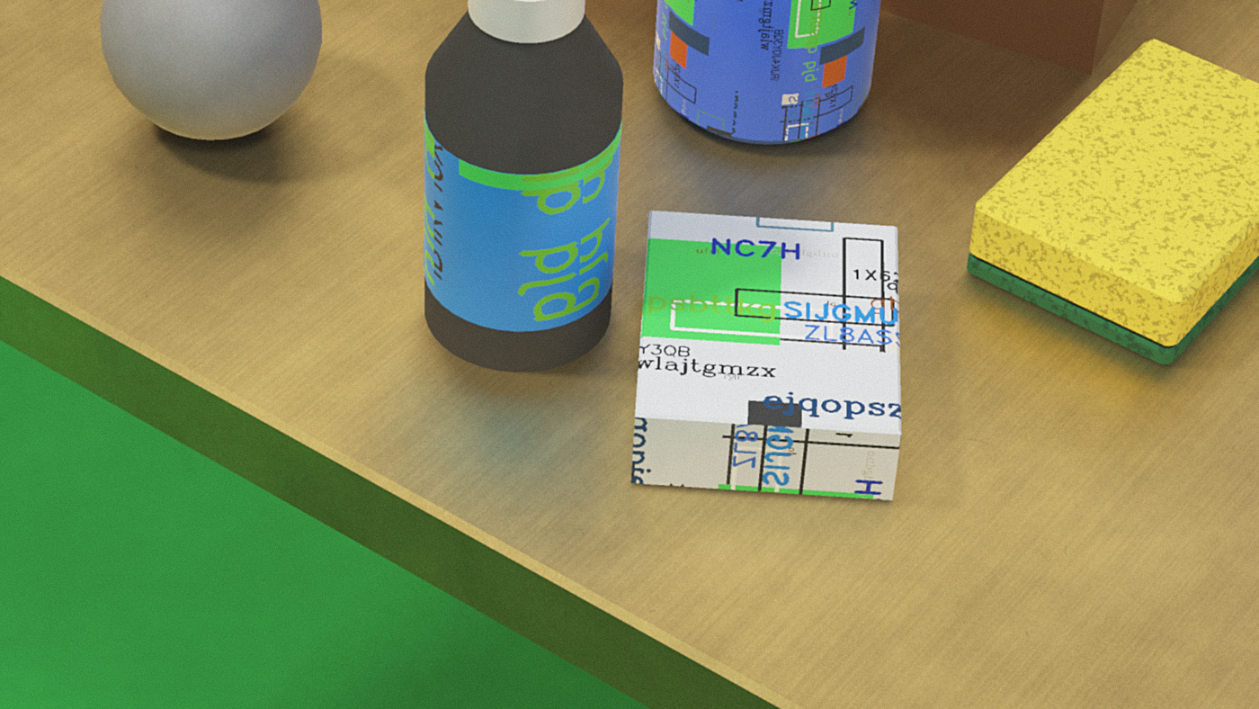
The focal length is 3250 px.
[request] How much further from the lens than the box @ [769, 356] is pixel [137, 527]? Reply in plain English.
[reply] That's about 36.0 inches.
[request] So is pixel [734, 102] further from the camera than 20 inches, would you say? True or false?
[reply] true
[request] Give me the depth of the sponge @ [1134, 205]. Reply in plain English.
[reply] I'd estimate 35.9 inches.
